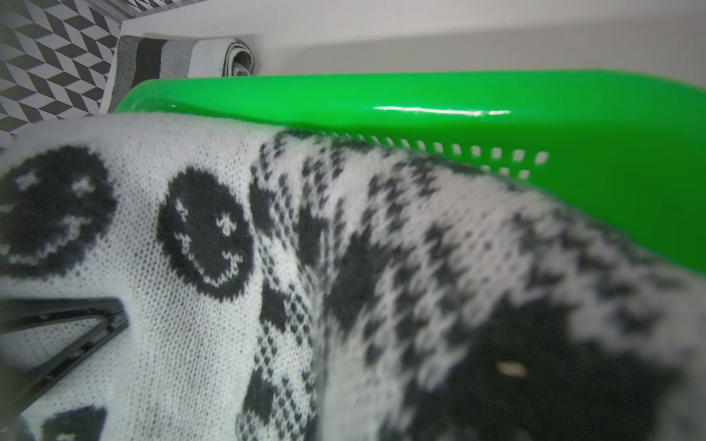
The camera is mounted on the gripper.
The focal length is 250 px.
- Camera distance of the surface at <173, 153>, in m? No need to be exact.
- 0.13m
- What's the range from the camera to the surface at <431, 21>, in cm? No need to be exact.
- 19cm
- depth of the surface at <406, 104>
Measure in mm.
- 97mm
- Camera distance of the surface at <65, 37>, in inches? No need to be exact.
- 17in
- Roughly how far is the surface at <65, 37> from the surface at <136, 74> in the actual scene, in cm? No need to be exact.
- 28cm
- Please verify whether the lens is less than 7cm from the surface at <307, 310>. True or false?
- False
